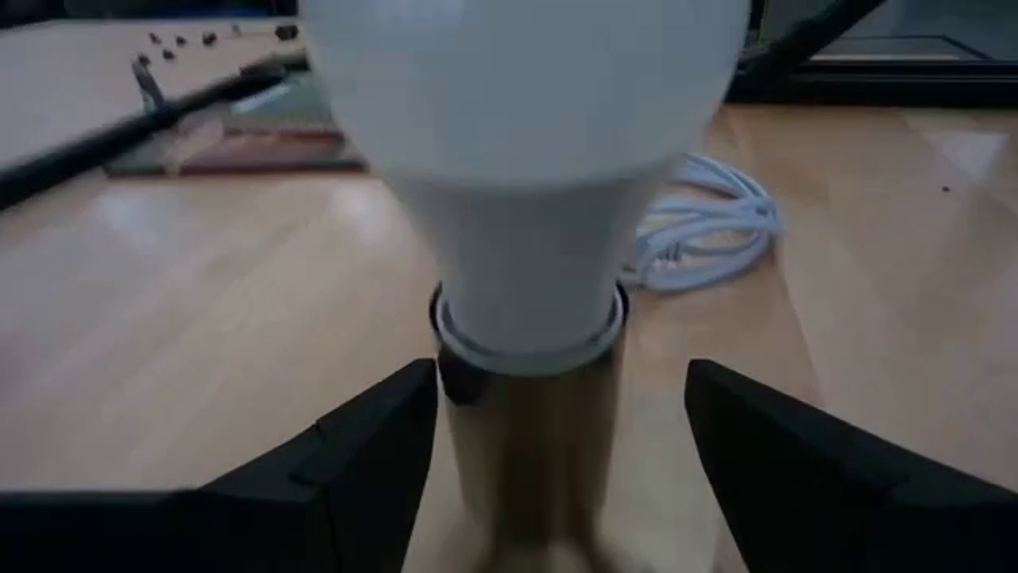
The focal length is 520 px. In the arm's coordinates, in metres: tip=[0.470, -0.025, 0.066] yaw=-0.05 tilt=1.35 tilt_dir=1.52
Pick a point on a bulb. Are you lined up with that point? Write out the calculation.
Bulb: pixel (525, 159)
Going straight down, the gripper lands at: (555, 484)
Error right in the picture: about -0.008 m
Error up in the picture: about -0.021 m (measured parallel to the ground, though from here the point appears above the landing spot)
Picture right, in the arm's axes = (cos(yaw), sin(yaw)) = (cos(-0.05), sin(-0.05)) = (0.999, -0.050)
Picture up, in the arm's axes = (-sin(yaw), cos(yaw)) = (0.050, 0.999)
Move = error right * picture right + error up * picture up = -0.008 * (0.999, -0.050) + (-0.021) * (0.050, 0.999) = (-0.009, -0.021) m
Target = tip + move = (0.470, -0.025) + (-0.009, -0.021) = (0.461, -0.046) m
Length of the move = sqrt((-0.009)^2 + (-0.021)^2) = 0.023 m
Lined up (within 0.02 m)? 0.023 >= 0.02, so no
